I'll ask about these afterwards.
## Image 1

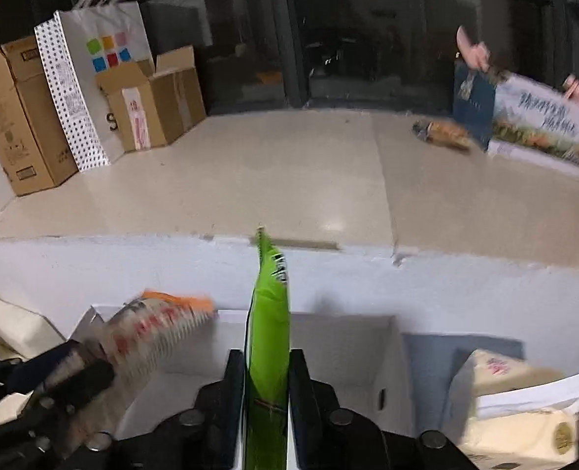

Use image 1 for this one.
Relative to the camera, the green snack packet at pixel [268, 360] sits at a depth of 10.1 centimetres.
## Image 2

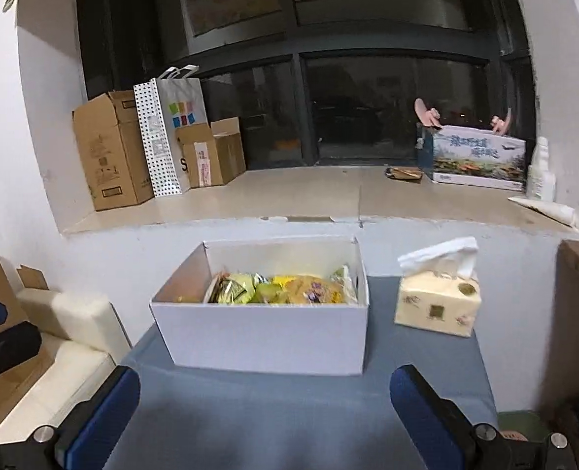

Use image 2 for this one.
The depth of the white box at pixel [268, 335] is 35.5 centimetres.
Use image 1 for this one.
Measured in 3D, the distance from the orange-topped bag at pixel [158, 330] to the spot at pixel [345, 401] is 19.7 centimetres.
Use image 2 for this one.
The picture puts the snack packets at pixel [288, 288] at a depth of 44.3 centimetres.
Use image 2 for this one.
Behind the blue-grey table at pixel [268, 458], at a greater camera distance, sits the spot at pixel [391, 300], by 25.4 centimetres.
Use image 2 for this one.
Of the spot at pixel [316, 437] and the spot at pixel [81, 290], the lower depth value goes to the spot at pixel [316, 437].
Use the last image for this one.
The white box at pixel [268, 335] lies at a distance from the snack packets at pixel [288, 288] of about 10.0 centimetres.
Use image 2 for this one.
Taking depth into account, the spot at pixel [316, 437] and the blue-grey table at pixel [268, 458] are 6.1 centimetres apart.
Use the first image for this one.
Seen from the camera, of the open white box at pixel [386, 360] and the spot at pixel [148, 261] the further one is the spot at pixel [148, 261].
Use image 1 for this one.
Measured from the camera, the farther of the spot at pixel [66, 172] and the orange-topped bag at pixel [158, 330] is the spot at pixel [66, 172].
